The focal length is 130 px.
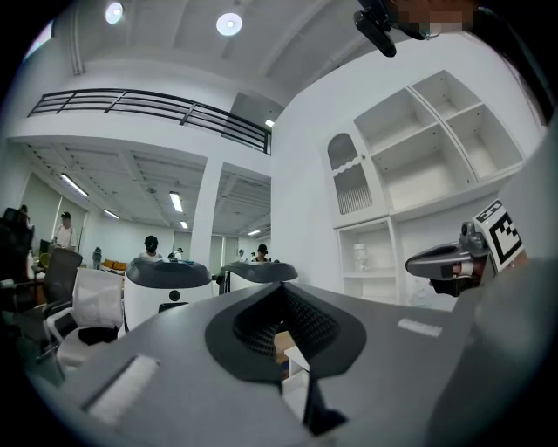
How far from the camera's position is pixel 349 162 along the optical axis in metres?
0.645

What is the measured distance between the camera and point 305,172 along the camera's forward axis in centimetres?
133.2

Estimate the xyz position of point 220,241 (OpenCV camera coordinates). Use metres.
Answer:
(-2.767, 0.976, 5.647)

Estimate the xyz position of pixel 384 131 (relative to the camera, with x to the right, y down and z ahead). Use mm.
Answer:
(696, -598, 647)

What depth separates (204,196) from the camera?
1356 millimetres

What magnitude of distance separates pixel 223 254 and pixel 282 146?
5.245 metres

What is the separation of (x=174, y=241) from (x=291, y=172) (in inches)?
216.31

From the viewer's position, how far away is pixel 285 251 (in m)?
1.445

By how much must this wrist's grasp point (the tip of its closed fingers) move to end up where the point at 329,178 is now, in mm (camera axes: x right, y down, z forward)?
(287, -307, 645)

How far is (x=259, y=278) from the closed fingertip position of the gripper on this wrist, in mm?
759

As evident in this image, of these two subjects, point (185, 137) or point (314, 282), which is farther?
point (185, 137)

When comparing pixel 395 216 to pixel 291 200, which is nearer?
pixel 395 216

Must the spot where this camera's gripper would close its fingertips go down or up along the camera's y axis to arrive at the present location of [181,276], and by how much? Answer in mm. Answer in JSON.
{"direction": "down", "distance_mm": 227}

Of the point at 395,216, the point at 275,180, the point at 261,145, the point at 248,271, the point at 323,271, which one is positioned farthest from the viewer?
the point at 261,145

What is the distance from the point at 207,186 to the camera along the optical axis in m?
1.403

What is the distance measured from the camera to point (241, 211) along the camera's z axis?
3.900 metres

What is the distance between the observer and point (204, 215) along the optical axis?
4.310ft

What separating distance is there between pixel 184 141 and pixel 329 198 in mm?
1850

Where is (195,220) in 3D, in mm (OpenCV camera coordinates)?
(-896, 4, 1245)

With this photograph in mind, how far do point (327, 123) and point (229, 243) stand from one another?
19.291ft

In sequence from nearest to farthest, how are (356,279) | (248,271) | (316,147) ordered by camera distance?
(356,279) < (248,271) < (316,147)

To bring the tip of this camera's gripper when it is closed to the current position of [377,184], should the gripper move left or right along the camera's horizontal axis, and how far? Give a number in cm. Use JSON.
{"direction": "right", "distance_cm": 43.1}

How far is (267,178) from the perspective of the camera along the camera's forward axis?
205.3 cm

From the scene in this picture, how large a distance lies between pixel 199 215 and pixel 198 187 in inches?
65.25

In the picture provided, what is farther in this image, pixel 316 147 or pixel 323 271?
pixel 316 147

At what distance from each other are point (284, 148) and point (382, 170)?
58.31 inches

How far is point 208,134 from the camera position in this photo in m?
1.533
